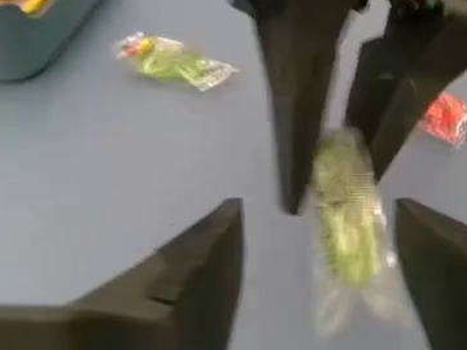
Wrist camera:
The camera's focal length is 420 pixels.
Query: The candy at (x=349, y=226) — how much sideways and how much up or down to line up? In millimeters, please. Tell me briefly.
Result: 10 mm to the right and 6 mm down.
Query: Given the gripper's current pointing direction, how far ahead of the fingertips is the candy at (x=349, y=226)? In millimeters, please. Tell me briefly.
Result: 10 mm forward.
